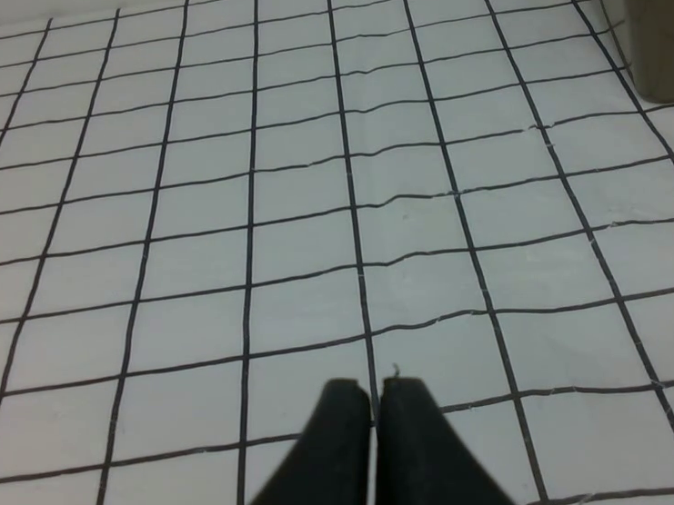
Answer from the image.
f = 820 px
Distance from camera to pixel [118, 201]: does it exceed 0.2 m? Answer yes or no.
yes
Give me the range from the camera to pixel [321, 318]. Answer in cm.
approximately 32.6 cm
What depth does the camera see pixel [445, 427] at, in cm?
approximately 9.9 cm
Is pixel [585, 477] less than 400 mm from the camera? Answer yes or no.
yes
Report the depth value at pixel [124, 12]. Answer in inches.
approximately 22.2 in
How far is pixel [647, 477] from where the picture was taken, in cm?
approximately 25.5 cm
